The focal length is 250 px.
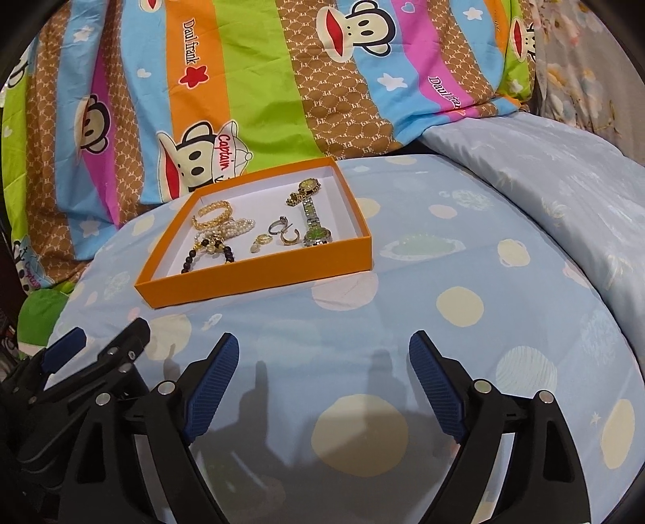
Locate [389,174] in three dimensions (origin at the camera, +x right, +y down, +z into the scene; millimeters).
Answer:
(92, -136, 322)

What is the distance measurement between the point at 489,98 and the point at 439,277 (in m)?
0.63

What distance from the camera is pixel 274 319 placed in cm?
17.3

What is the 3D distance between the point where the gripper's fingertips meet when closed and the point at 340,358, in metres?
0.02

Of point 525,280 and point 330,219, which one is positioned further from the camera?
point 330,219

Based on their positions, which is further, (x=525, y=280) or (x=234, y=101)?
(x=234, y=101)

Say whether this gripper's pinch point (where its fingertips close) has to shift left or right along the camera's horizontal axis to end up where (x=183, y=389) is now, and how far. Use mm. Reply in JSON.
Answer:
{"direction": "left", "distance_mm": 48}

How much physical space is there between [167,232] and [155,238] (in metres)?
0.09

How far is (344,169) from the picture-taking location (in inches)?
13.94

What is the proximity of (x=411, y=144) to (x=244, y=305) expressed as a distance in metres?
0.41

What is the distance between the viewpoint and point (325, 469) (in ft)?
0.32

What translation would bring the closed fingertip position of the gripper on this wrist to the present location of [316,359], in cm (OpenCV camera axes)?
(-0.6, 1.7, 1.6)

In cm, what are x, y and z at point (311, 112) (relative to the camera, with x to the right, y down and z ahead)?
(-2.4, -31.7, 42.5)

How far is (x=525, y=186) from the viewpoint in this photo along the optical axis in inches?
8.00

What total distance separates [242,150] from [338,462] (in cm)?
51.2

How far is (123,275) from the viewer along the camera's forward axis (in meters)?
0.26

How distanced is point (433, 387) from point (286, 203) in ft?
0.88

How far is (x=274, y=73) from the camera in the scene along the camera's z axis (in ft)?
1.30

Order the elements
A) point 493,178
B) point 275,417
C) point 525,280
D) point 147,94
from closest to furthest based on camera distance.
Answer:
point 275,417
point 525,280
point 493,178
point 147,94

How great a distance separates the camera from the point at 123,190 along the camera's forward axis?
44.3 centimetres

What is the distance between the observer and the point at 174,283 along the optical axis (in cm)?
18.1

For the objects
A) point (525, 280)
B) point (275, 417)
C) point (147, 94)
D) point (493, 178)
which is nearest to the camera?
point (275, 417)

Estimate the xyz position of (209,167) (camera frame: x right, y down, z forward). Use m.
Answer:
(-0.227, -0.207, 0.428)

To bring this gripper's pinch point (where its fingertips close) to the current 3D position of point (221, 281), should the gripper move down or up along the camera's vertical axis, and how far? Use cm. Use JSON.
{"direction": "up", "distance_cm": 2.8}

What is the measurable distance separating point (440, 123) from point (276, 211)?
0.37 m

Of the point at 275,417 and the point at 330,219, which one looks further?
the point at 330,219

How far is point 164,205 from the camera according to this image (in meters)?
0.39
